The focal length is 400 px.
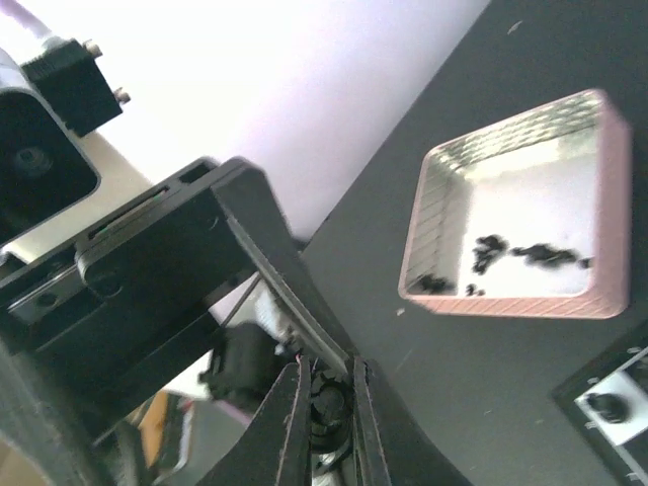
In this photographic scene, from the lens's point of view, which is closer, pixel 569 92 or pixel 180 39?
pixel 569 92

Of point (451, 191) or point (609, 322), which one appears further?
point (451, 191)

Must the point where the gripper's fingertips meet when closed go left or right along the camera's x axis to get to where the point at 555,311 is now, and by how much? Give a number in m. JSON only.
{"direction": "right", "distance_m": 0.174}

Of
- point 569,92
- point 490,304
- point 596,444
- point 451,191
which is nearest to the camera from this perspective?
point 596,444

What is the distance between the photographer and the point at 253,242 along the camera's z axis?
127 mm

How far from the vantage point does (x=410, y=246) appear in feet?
1.318

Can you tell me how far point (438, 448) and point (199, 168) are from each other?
0.318 meters

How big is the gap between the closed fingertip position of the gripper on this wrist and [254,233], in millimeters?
55

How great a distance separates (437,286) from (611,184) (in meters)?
0.171

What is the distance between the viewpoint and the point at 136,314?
146 mm

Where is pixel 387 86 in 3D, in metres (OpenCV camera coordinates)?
(0.109, -0.255, 0.638)

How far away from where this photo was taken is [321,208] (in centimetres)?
73.2

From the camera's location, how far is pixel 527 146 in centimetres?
38.7

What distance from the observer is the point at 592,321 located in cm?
28.7

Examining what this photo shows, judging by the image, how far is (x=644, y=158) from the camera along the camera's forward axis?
30.3 cm

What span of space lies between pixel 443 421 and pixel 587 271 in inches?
6.83

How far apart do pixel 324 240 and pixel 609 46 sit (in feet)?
1.372

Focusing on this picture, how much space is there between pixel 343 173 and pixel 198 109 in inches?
10.31

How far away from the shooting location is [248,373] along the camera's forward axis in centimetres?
40.7

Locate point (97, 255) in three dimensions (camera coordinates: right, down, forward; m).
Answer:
(-0.072, 0.004, 0.128)

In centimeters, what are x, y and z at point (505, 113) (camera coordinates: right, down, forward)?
(20.4, -14.3, 43.2)

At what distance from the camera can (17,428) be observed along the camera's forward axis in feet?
0.339

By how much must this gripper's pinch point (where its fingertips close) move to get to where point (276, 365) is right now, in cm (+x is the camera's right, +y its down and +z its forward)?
(-5.0, 10.0, 34.2)

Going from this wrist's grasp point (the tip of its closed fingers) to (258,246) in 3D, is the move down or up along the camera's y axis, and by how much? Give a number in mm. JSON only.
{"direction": "up", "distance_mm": 33}

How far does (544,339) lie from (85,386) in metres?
0.311

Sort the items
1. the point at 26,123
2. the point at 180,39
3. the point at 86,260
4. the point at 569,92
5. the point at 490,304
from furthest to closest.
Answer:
1. the point at 180,39
2. the point at 569,92
3. the point at 490,304
4. the point at 86,260
5. the point at 26,123
